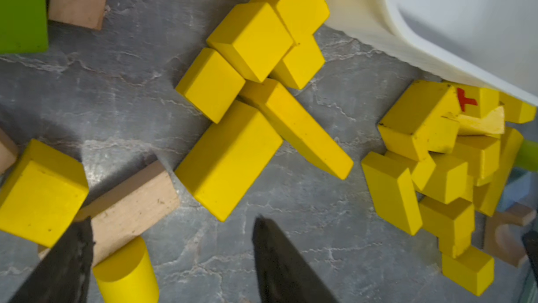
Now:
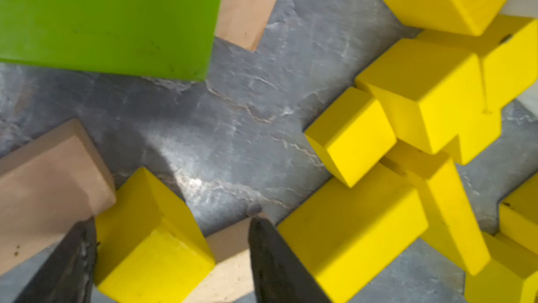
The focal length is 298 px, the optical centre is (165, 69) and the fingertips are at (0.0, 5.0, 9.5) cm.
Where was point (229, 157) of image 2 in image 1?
[116, 118]
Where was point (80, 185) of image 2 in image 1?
out of view
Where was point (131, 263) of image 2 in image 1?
[14, 199]
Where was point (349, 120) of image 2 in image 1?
[198, 70]
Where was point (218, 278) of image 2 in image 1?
[121, 214]
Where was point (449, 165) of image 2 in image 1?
[279, 89]
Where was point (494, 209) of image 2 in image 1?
[375, 131]
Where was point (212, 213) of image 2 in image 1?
[114, 167]
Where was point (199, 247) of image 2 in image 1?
[71, 179]
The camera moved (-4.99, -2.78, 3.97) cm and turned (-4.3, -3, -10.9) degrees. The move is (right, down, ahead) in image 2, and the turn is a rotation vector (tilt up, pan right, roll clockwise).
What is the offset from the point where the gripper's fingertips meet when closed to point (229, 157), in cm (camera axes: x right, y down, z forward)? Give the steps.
Match in image 1: (116, 118)
Lens distortion: small
With the camera's turn undone = (116, 118) rotated by (4.3, 3, 10.9) degrees = (126, 87)
Disparity in x = 126 − 229 = -103 px
Pixels from centre = 126 − 165 = -39 px
Depth = (focal length × move right − pixels from centre × move ahead) / disparity = (298 × (-4.99) − (-39) × 3.97) / (-103) = (-1487.02 − (-154.83)) / (-103) = -1332.19 / (-103) = 12.9 cm
Right of the camera ≈ 2.8 cm
Down from the camera ≈ 3.6 cm
From the fingertips = (right, down, depth) − fingertips = (2.8, 3.6, 12.9) − (0.0, 5.0, 9.5) = (2.8, -1.4, 3.4) cm
If I closed now, would that point be between the fingertips? no
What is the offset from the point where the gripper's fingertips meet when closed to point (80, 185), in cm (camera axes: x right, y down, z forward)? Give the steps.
Match in image 1: out of view, so can't triangulate
Depth by eye ≈ 9.9 cm
Right of the camera ≈ -2.8 cm
Down from the camera ≈ 3.6 cm
From the fingertips = (right, down, depth) − fingertips = (-2.8, 3.6, 9.9) − (0.0, 5.0, 9.5) = (-2.8, -1.4, 0.4) cm
If I closed now, would that point be between the fingertips? maybe
